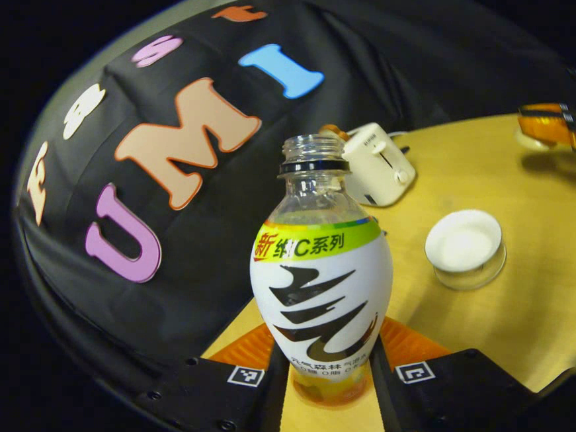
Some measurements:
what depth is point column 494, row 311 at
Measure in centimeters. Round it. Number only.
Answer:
12
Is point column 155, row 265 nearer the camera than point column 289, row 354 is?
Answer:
no
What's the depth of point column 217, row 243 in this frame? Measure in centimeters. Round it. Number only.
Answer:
66
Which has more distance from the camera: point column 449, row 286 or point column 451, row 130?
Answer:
point column 451, row 130
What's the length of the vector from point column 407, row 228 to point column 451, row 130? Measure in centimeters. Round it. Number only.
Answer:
50
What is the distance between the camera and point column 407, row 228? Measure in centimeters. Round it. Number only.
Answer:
35
